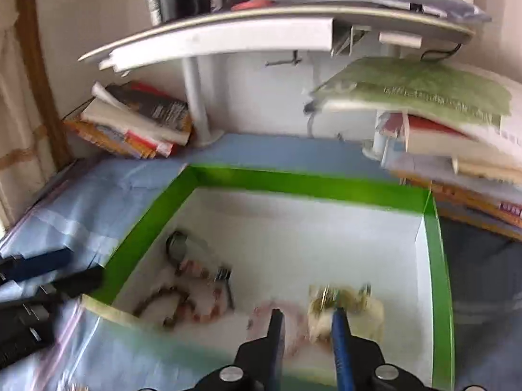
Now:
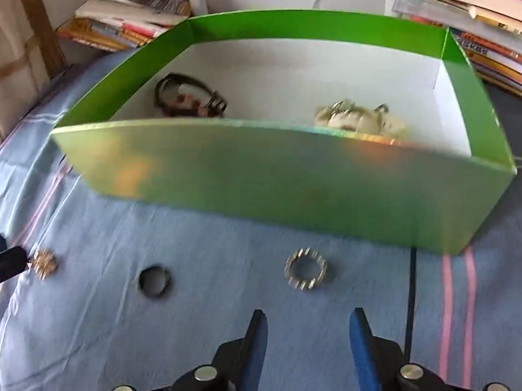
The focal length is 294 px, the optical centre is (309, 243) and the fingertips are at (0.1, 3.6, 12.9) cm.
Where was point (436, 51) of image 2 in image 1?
[418, 209]
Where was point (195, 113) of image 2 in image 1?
[204, 281]
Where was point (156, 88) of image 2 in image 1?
[166, 244]
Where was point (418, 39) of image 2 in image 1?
[402, 201]
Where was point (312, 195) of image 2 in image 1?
[304, 382]
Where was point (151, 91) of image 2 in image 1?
[161, 247]
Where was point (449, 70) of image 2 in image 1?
[428, 230]
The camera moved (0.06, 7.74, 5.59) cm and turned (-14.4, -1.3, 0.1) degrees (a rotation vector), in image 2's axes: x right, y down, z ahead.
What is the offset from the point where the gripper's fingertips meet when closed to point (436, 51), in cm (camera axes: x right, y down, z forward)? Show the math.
In image 1: (418, 209)
Lens distortion: too large to triangulate
Depth ≈ 22.1 cm
Right of the camera ≈ 12.2 cm
Down from the camera ≈ -18.7 cm
Offset = (right, down, depth) - fingertips = (12.2, -18.7, 22.1) - (0.1, 3.6, 12.9) = (12.1, -22.3, 9.2) cm
Between the fingers? no
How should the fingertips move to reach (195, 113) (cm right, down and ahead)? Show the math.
In image 1: (204, 281)
Lens distortion: too large to triangulate
Depth ≈ 21.1 cm
Right of the camera ≈ -9.4 cm
Down from the camera ≈ -10.7 cm
Offset = (right, down, depth) - fingertips = (-9.4, -10.7, 21.1) - (0.1, 3.6, 12.9) = (-9.5, -14.3, 8.2) cm
Between the fingers? no
